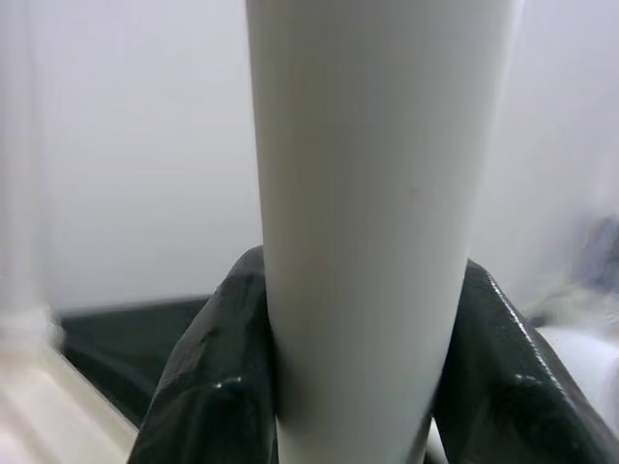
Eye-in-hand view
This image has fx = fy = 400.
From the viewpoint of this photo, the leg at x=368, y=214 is 5.3cm away.
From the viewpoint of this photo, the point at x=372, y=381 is 6.1cm away.
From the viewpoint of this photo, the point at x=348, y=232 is 5.4cm away.
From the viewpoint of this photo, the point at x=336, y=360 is 6.0cm away.
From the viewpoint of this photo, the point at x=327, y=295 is 5.7cm away.
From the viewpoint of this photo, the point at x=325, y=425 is 6.6cm away.
